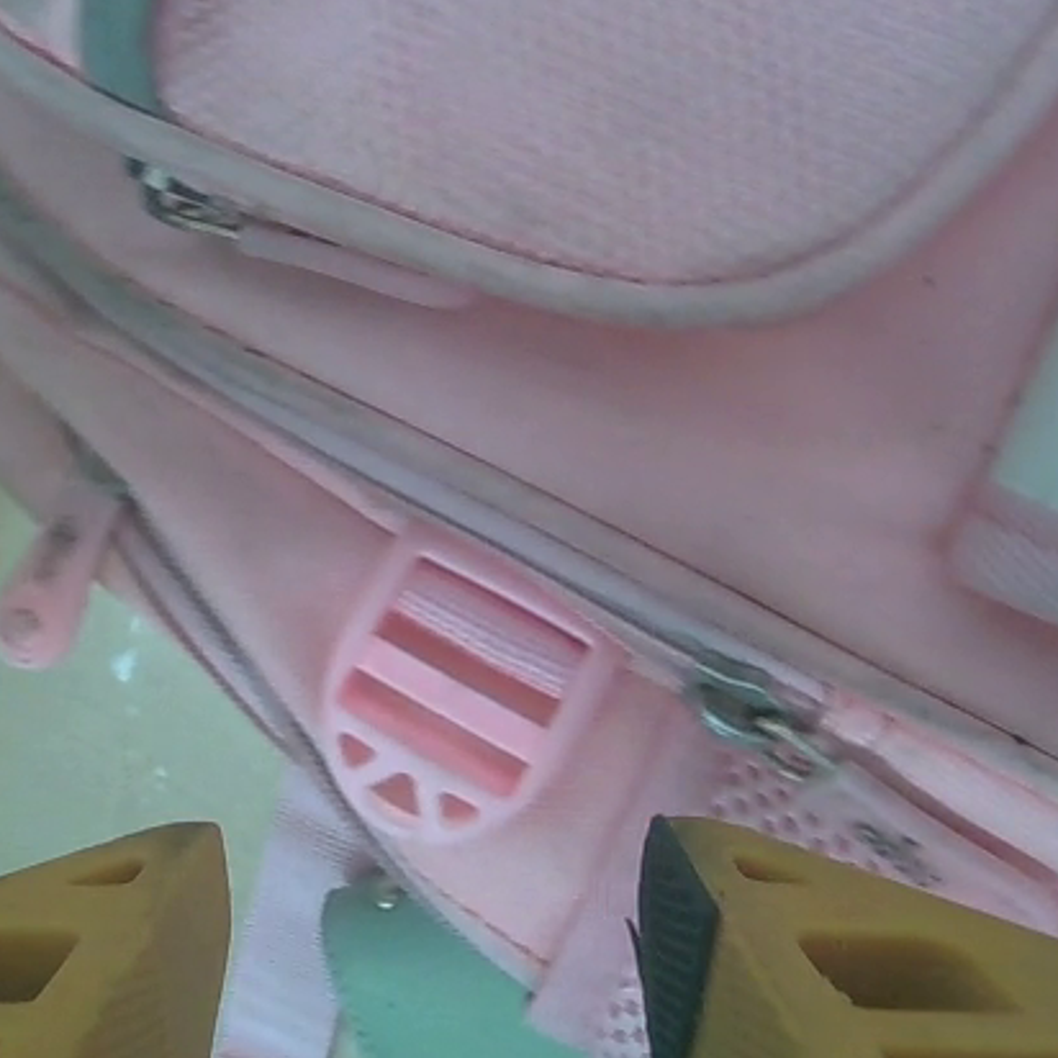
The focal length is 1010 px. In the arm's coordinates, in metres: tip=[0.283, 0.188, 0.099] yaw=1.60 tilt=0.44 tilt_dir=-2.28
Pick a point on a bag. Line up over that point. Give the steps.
Bag: pixel (340, 250)
Spot straight below the gripper: (532, 730)
Error right in the picture: about -0.022 m
Error up in the picture: about 0.058 m
Picture right, in the arm's axes = (cos(yaw), sin(yaw)) = (cos(1.60), sin(1.60)) = (-0.029, 1.000)
Picture up, in the arm's axes = (-sin(yaw), cos(yaw)) = (-1.000, -0.029)
Move = error right * picture right + error up * picture up = -0.022 * (-0.029, 1.000) + 0.058 * (-1.000, -0.029) = (-0.057, -0.024) m
Goal = tip + move = (0.283, 0.188) + (-0.057, -0.024) = (0.226, 0.164) m
Distance to move = sqrt((-0.057)^2 + (-0.024)^2) = 0.062 m
Lined up to begin with (within 0.02 m)? 0.062 >= 0.02, so no
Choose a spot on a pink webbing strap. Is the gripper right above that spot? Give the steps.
Pink webbing strap: pixel (281, 997)
Spot straight below the gripper: (532, 730)
Error right in the picture: about -0.070 m
Error up in the picture: about -0.095 m
Picture right, in the arm's axes = (cos(yaw), sin(yaw)) = (cos(1.60), sin(1.60)) = (-0.029, 1.000)
Picture up, in the arm's axes = (-sin(yaw), cos(yaw)) = (-1.000, -0.029)
Move = error right * picture right + error up * picture up = -0.070 * (-0.029, 1.000) + (-0.095) * (-1.000, -0.029) = (0.097, -0.067) m
Goal = tip + move = (0.283, 0.188) + (0.097, -0.067) = (0.380, 0.121) m
Distance to move = sqrt(0.097^2 + (-0.067)^2) = 0.118 m
Lined up (within 0.02 m)? 0.118 >= 0.02, so no
